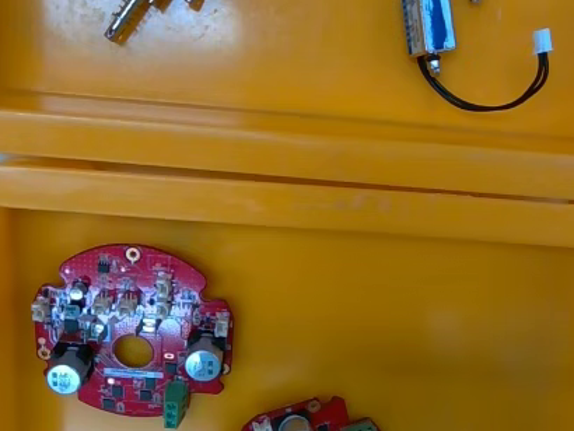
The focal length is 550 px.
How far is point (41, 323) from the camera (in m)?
0.249
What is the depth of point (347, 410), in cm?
26.8
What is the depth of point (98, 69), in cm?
24.0
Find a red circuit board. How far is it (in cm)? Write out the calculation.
Pixel: (161, 300)
Endpoints: (35, 330), (231, 330)
Apparent span = 231 - 35 = 196 px
Physical span: about 9.0 cm
Distance from the camera = focal length * physical span / apparent span = 550 * 9.0 / 196 = 25.3 cm
